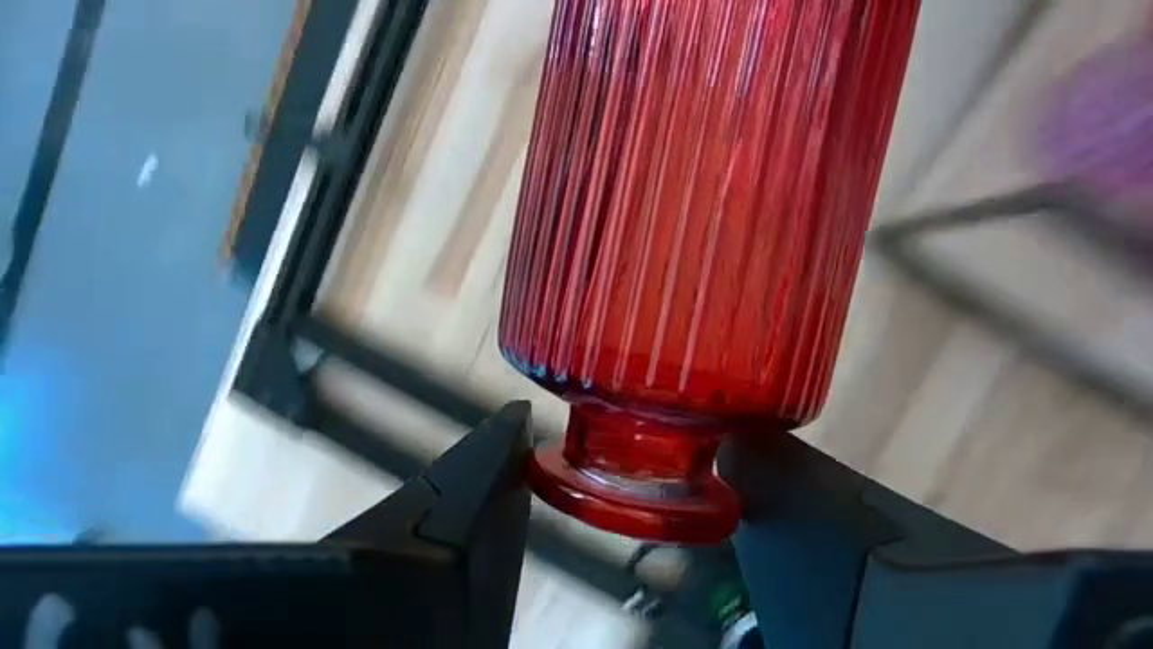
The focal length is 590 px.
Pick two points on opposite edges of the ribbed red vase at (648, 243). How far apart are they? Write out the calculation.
Actual size ~ 5.1 cm
Edges: (518, 219), (852, 282)
Size in pixels = sqrt((852 - 518)**2 + (282 - 219)**2) = 340 px
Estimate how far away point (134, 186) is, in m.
1.412
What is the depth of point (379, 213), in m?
0.388
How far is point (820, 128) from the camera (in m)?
0.078
